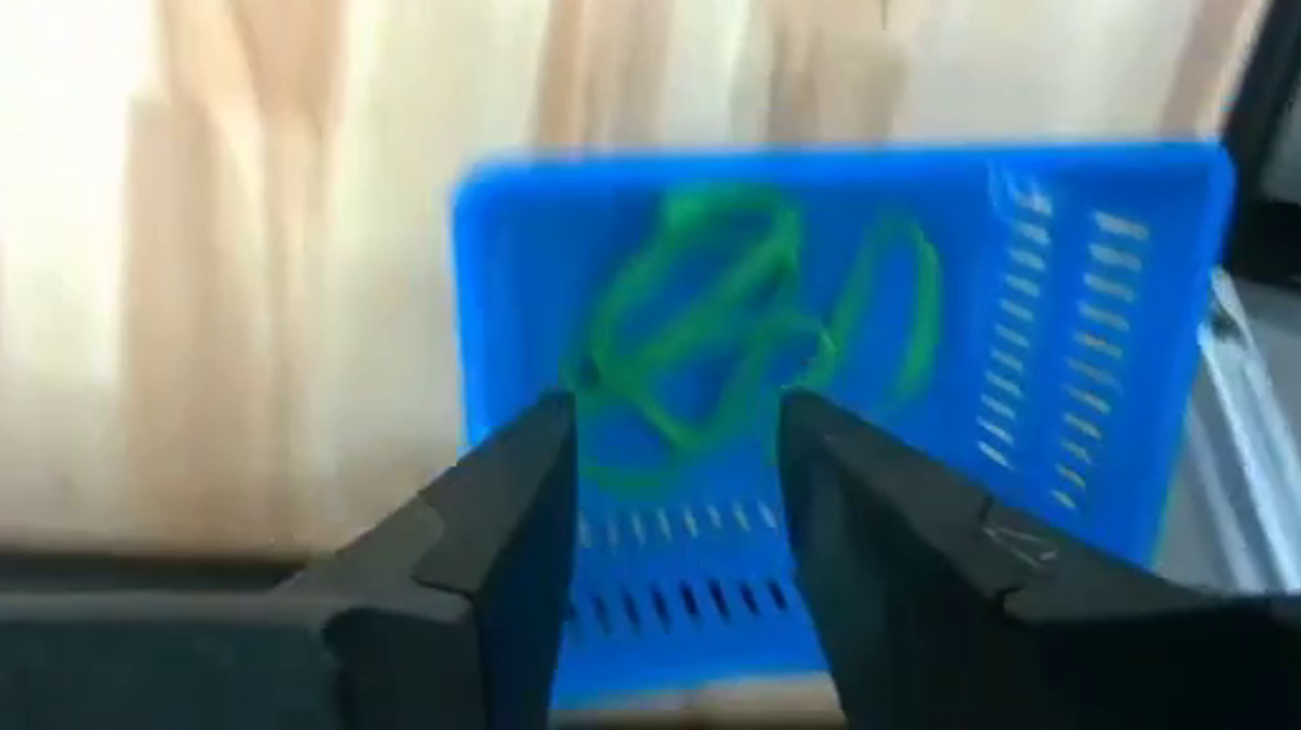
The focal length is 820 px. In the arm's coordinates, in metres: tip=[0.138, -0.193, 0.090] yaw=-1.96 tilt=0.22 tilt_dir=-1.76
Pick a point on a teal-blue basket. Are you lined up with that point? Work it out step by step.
Teal-blue basket: pixel (1074, 231)
Going straight down, the gripper lands at: (562, 243)
Error right in the picture ~ 0.117 m
Error up in the picture ~ 0.004 m
Picture right, in the arm's axes = (cos(yaw), sin(yaw)) = (cos(-1.96), sin(-1.96)) = (-0.379, -0.925)
Picture up, in the arm's axes = (-sin(yaw), cos(yaw)) = (0.925, -0.379)
Move = error right * picture right + error up * picture up = 0.117 * (-0.379, -0.925) + 0.004 * (0.925, -0.379) = (-0.041, -0.110) m
Goal = tip + move = (0.138, -0.193) + (-0.041, -0.110) = (0.097, -0.303) m
Length of the move = sqrt((-0.041)**2 + (-0.110)**2) = 0.117 m
Lined up (within 0.02 m)? 0.117 >= 0.02, so no
